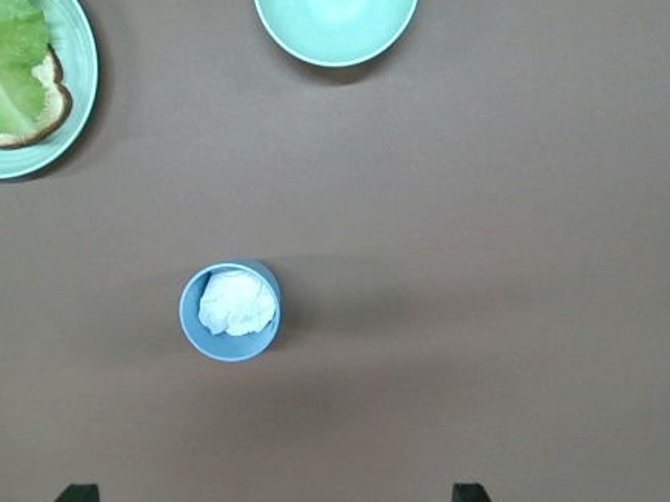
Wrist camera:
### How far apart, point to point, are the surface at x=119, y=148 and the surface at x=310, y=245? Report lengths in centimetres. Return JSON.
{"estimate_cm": 20}

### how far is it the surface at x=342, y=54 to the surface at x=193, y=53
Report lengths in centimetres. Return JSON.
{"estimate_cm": 14}

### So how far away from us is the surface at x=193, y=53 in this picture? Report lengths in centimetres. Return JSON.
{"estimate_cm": 54}

